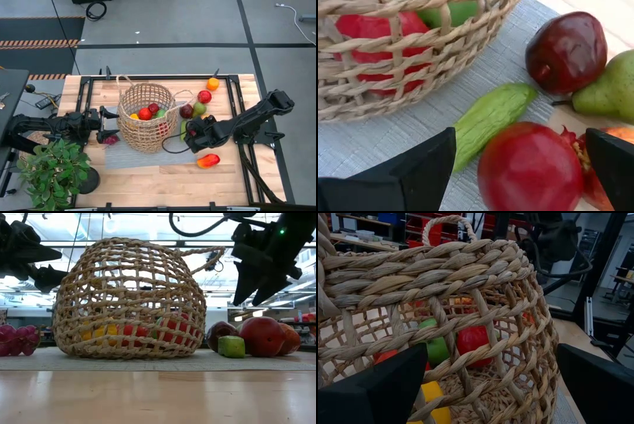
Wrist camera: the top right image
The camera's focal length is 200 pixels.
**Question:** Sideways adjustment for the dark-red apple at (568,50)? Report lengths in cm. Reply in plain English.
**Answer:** With respect to the gripper tips, the lateral displacement of the dark-red apple at (568,50) is 4.5 cm right.

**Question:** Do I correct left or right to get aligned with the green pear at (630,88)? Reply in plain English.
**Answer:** To reach the green pear at (630,88), the hand has to go right.

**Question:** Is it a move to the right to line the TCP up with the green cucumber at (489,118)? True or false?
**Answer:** False.

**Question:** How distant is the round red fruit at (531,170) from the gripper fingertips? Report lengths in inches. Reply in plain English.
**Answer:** The distance from the fingertips to the round red fruit at (531,170) is 1.5 in.

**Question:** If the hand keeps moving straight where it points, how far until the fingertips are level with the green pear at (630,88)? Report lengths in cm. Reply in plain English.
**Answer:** In the pointing direction, the distance still to close between the jaws and the green pear at (630,88) is 7.2 cm.

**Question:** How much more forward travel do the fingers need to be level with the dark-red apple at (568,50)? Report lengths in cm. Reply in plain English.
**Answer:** The forward distance from the fingertips along the gripper's axis to the dark-red apple at (568,50) is 8.5 cm.

